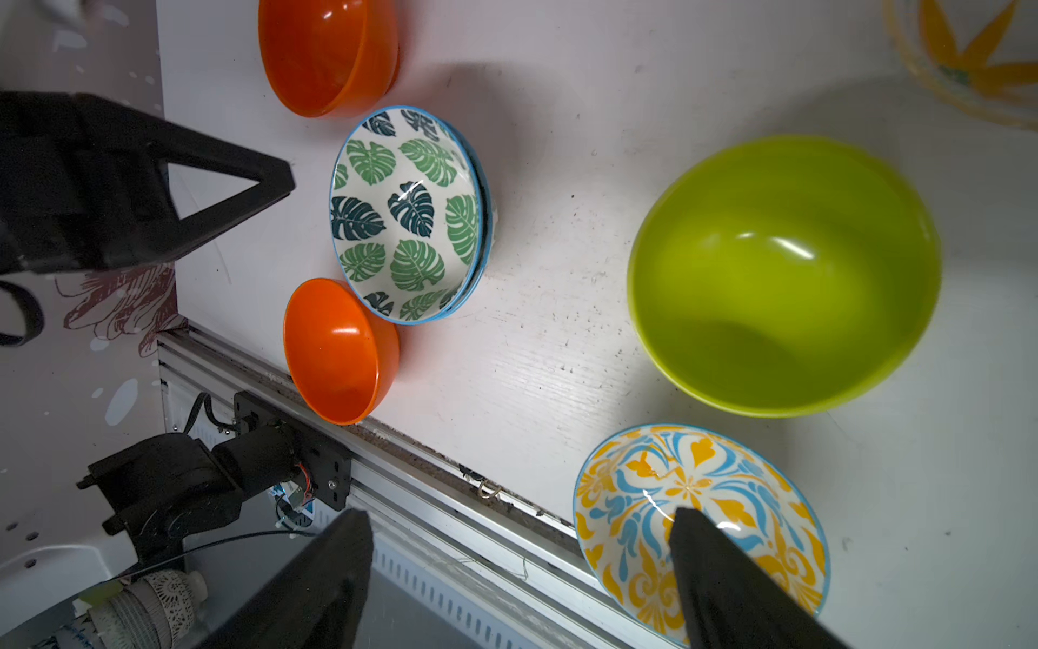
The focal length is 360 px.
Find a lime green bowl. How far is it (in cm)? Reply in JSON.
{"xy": [784, 273], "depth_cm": 18.8}
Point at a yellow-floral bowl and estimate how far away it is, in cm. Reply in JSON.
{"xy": [661, 467], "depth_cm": 23.6}
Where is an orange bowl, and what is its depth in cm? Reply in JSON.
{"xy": [340, 343], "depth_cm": 32.0}
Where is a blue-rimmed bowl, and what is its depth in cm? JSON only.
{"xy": [408, 197], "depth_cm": 26.3}
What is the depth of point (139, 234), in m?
0.152
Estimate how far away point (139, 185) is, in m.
0.155
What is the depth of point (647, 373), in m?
0.238
